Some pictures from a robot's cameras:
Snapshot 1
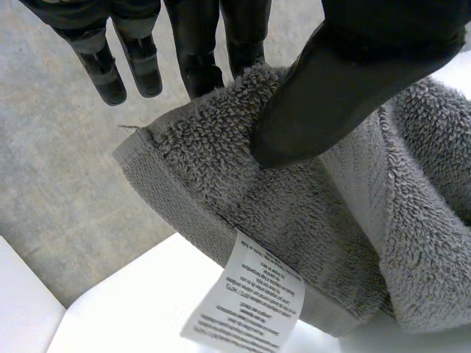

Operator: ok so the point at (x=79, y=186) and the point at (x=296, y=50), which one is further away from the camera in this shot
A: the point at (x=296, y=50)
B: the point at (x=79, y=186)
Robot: A
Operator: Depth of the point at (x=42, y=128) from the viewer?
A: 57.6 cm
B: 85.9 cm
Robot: A
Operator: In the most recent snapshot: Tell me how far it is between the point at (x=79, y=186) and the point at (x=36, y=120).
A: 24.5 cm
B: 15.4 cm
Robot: B
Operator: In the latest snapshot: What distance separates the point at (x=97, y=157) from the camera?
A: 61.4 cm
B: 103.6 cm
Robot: A
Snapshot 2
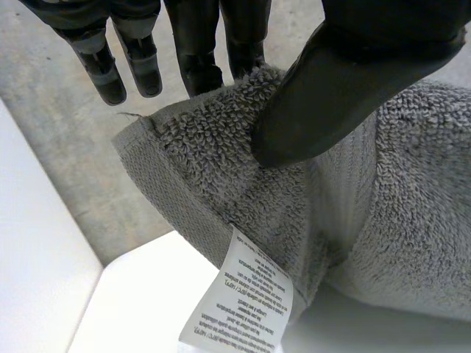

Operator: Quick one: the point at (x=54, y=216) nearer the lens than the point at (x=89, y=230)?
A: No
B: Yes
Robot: B
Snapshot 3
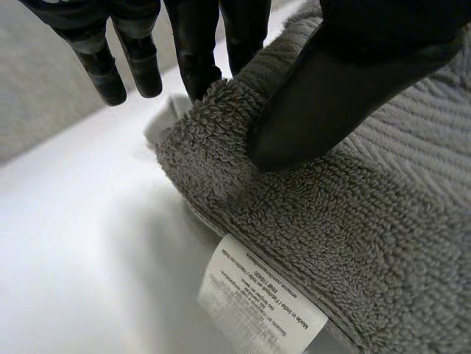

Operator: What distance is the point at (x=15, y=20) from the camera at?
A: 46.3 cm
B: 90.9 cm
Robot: A
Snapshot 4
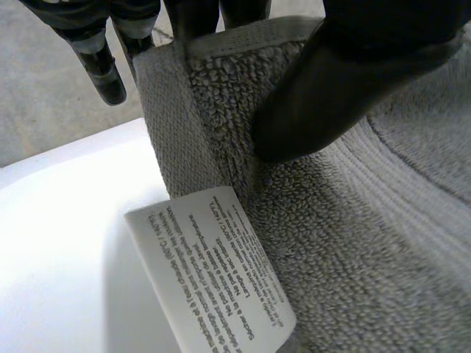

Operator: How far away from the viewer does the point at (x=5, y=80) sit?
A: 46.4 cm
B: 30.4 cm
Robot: A
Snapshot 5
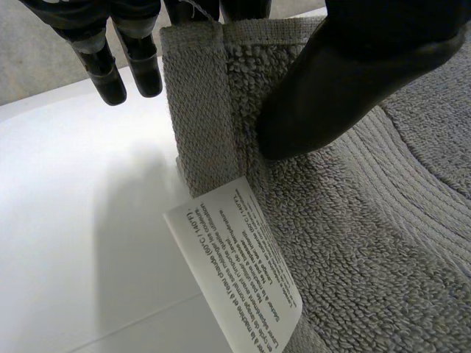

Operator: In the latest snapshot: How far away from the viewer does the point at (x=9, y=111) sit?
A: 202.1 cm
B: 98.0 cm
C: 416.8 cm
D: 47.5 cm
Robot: D
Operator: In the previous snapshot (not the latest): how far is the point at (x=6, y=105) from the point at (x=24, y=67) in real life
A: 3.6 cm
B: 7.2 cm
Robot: B
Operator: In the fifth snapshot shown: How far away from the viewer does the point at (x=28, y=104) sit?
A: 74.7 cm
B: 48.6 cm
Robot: B
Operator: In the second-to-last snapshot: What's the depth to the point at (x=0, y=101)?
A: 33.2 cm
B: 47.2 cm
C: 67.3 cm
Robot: B
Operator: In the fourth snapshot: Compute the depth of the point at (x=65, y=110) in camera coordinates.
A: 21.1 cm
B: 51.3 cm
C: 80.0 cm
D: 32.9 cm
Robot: B
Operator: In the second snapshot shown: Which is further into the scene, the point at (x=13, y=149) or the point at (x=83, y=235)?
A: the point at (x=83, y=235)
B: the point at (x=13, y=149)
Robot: A
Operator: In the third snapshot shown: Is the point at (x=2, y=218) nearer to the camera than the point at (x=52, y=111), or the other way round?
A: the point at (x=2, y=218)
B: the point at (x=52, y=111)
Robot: A
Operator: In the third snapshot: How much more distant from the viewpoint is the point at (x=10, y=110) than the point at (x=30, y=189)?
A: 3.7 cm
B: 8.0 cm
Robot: B
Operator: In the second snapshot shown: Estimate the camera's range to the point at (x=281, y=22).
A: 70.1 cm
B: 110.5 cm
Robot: A
